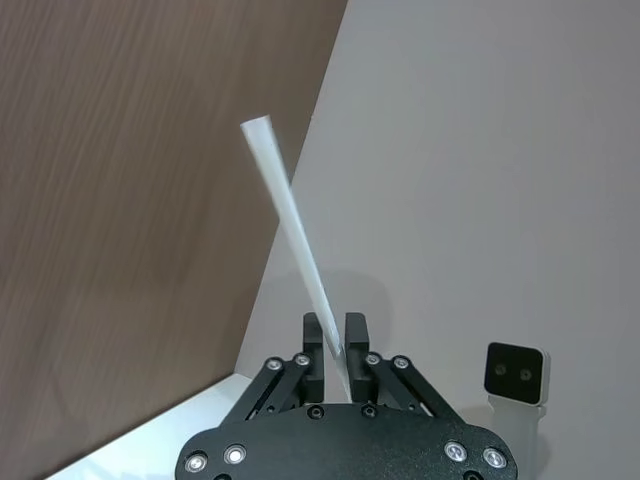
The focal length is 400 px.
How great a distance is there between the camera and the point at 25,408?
0.319 meters

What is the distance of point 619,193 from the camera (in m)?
0.556

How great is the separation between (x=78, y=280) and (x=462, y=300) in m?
0.525

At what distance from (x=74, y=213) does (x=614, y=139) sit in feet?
2.196

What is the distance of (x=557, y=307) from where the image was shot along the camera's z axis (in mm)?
586

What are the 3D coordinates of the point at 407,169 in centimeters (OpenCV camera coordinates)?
(14.1, -12.2, 64.1)

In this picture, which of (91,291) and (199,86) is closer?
(91,291)

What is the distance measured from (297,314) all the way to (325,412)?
610 mm

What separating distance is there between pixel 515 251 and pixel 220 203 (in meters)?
0.440

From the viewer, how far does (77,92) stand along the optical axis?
0.893ft

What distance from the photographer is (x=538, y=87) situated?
0.579 metres

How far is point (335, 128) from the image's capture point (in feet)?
2.210

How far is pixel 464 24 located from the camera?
0.603m

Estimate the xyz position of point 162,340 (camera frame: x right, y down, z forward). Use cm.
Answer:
(-19.2, 11.7, 47.8)

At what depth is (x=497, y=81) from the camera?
0.594m

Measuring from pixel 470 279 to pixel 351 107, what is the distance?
13.50 inches

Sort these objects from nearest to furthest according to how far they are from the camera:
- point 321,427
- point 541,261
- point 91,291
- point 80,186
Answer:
point 321,427, point 80,186, point 91,291, point 541,261

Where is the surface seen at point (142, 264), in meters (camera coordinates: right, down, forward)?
(-0.180, 0.020, 0.396)

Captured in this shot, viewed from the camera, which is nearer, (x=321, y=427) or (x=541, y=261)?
(x=321, y=427)

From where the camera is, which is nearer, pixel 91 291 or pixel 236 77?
pixel 91 291

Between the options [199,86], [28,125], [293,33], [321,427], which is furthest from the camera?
[293,33]

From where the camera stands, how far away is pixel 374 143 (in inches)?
25.78

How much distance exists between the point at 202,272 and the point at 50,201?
24.7cm
